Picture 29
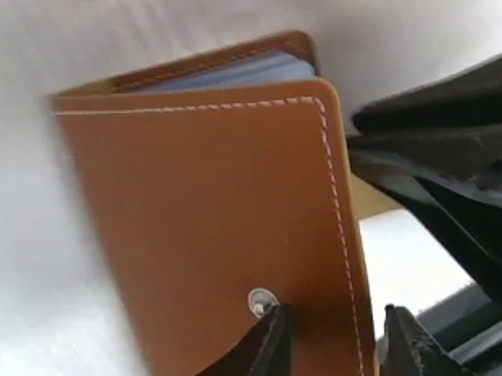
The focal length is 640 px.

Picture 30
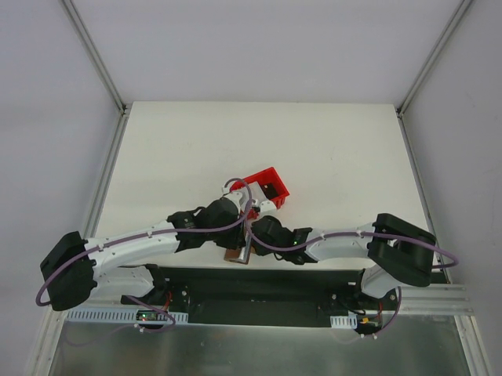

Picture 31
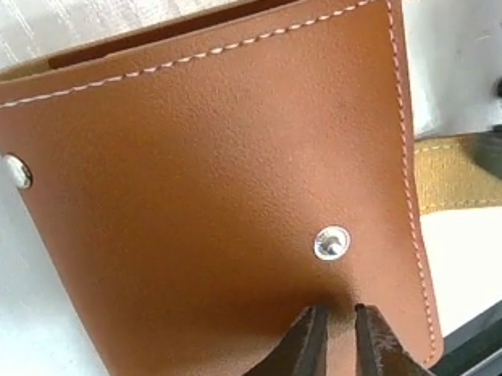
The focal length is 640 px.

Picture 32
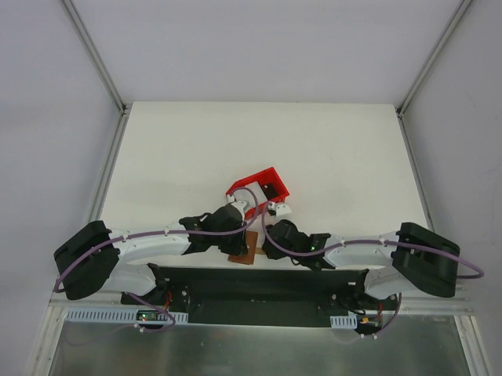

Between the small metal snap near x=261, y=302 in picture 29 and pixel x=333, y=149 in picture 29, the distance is 1.8 inches.
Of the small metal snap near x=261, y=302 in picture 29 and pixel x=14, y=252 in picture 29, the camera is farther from pixel x=14, y=252 in picture 29.
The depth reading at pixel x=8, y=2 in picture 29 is 6.6 inches.
